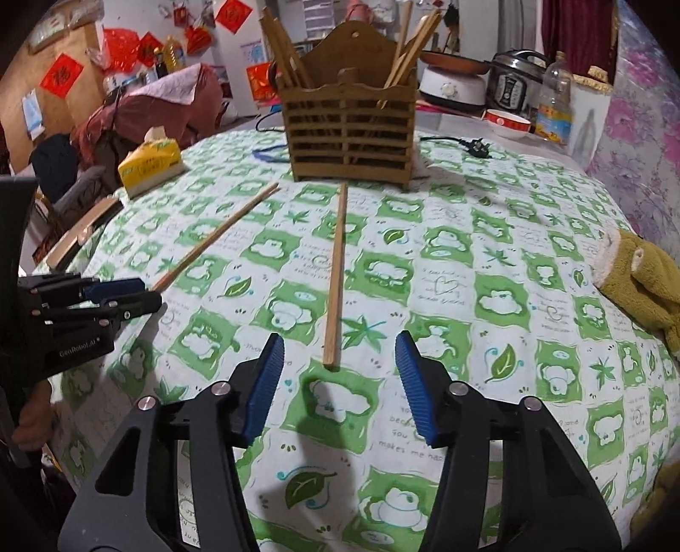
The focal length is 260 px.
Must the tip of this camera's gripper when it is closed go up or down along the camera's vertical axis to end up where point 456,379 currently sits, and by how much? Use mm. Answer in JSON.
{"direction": "down", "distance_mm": 22}

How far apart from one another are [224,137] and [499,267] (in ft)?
2.114

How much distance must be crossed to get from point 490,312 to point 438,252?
0.213ft

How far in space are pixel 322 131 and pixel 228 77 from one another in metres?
2.666

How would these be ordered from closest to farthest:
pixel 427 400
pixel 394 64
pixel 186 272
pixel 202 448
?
pixel 202 448, pixel 427 400, pixel 186 272, pixel 394 64

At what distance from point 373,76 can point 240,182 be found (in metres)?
0.215

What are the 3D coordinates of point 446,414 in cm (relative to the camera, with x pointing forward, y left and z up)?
(6.8, -3.3, -4.5)

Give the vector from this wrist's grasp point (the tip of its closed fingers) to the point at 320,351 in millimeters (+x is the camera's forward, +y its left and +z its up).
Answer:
(17, 13, -9)

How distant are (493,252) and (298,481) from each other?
212mm

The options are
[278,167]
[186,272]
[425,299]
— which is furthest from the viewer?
[278,167]

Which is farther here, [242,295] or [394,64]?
[394,64]

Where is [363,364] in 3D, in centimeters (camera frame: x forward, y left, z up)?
(13.8, -1.2, -5.1)

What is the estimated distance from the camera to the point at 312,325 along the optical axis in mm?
159

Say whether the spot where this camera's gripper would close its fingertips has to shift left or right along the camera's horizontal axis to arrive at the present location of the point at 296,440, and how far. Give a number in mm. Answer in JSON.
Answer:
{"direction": "left", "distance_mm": 23}

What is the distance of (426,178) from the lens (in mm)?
288

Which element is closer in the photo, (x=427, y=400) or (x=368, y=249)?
(x=427, y=400)

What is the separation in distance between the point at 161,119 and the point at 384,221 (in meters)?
1.710

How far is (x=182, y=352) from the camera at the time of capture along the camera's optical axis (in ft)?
0.471

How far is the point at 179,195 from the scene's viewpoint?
0.309m

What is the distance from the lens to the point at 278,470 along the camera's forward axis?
96 mm

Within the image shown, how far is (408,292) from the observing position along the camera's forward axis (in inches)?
6.75

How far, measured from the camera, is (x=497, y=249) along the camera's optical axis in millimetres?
195

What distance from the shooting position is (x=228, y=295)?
0.179 meters

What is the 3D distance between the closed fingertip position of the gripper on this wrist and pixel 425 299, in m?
0.068

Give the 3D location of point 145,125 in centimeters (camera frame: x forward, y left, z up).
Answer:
(103.4, 115.0, 86.5)

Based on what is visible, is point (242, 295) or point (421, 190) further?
point (421, 190)

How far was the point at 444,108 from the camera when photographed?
2.148 ft
